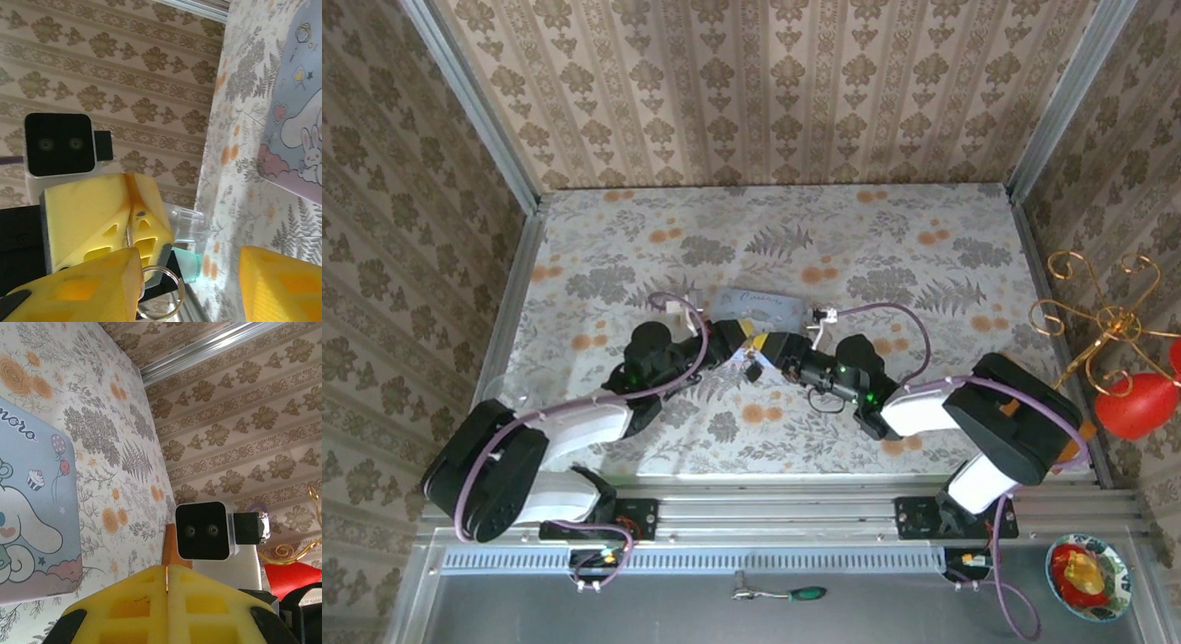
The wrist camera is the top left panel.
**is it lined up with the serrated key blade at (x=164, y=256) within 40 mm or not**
yes

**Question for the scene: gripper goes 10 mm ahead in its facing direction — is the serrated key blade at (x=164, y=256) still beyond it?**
yes

